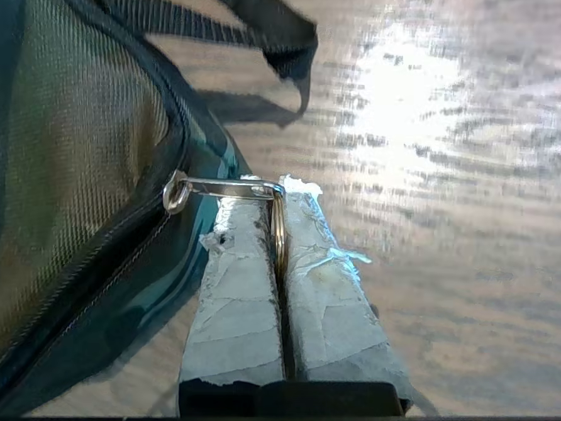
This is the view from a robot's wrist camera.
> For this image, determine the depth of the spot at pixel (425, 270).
26.2 centimetres
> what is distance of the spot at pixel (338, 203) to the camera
26.8 centimetres
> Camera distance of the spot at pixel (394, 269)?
26.4 centimetres
